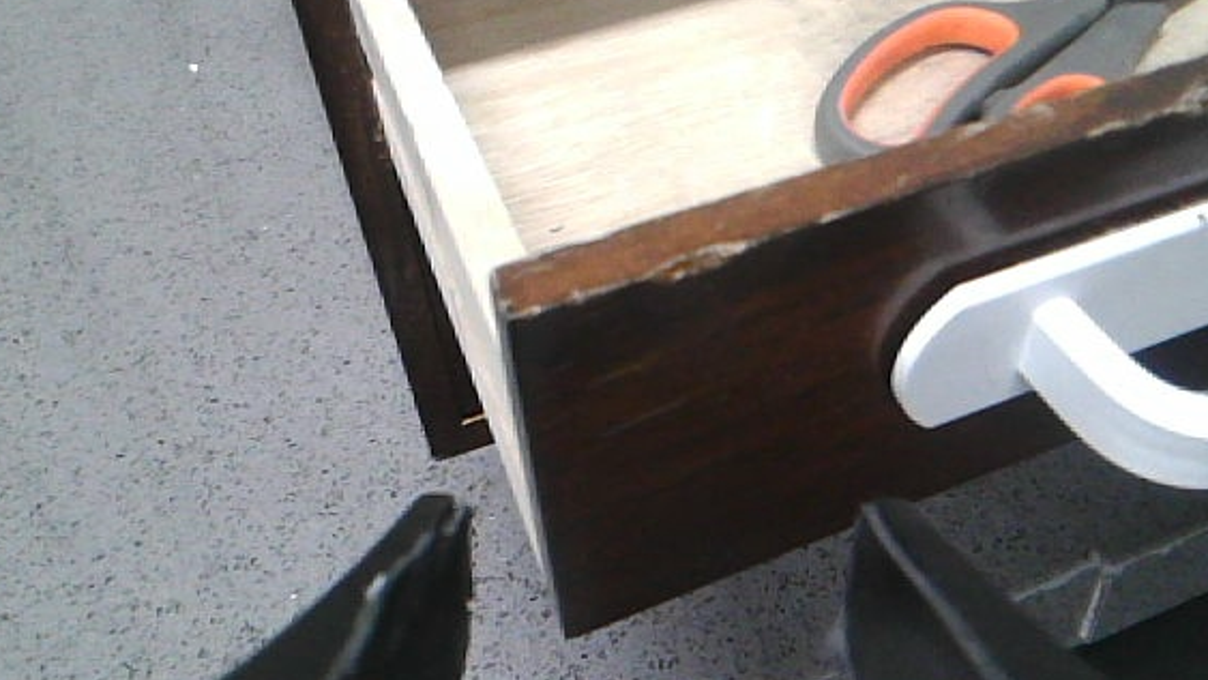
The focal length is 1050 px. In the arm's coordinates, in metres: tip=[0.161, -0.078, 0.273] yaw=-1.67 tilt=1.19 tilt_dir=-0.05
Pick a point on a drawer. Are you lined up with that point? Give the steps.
Drawer: pixel (722, 376)
Spot straight below the gripper: below the picture
Offset right in the picture ≈ 0.009 m
Offset up in the picture ≈ 0.032 m
Picture right, in the arm's axes = (cos(yaw), sin(yaw)) = (cos(-1.67), sin(-1.67)) = (-0.099, -0.995)
Picture up, in the arm's axes = (-sin(yaw), cos(yaw)) = (0.995, -0.099)
Move = offset right × picture right + offset up × picture up = 0.009 × (-0.099, -0.995) + 0.032 × (0.995, -0.099) = (0.031, -0.012) m
Goal = tip + move = (0.161, -0.078) + (0.031, -0.012) = (0.192, -0.090) m
Length of the move = √(0.031² + (-0.012)²) = 0.033 m
Lined up (within 0.02 m)? 0.033 ≥ 0.02, so no
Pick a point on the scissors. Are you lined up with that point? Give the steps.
Scissors: pixel (1043, 22)
Spot straight below the gripper: below the picture
Offset right in the picture ≈ 0.099 m
Offset up in the picture ≈ 0.193 m
Picture right, in the arm's axes = (cos(yaw), sin(yaw)) = (cos(-1.67), sin(-1.67)) = (-0.099, -0.995)
Picture up, in the arm's axes = (-sin(yaw), cos(yaw)) = (0.995, -0.099)
Move = offset right × picture right + offset up × picture up = 0.099 × (-0.099, -0.995) + 0.193 × (0.995, -0.099) = (0.182, -0.118) m
Goal = tip + move = (0.161, -0.078) + (0.182, -0.118) = (0.343, -0.196) m
Length of the move = √(0.182² + (-0.118)²) = 0.217 m
Lined up (within 0.02 m)? 0.217 ≥ 0.02, so no
